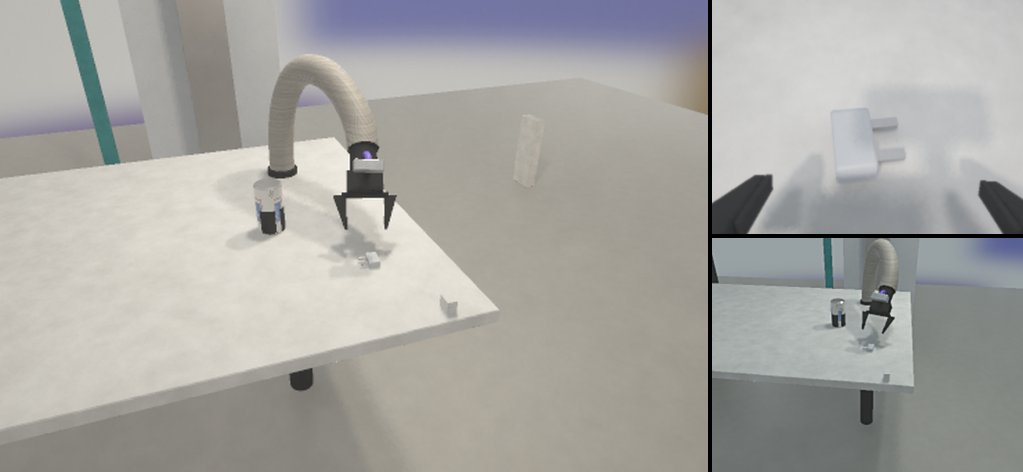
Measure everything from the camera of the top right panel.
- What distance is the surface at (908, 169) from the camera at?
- 18.7 cm or so.
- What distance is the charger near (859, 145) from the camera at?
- 17.6 cm or so.
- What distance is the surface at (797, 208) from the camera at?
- 17.2 cm or so.
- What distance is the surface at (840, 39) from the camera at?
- 24.3 cm or so.
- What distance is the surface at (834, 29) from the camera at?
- 24.8 cm or so.
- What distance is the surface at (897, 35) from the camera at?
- 24.9 cm or so.
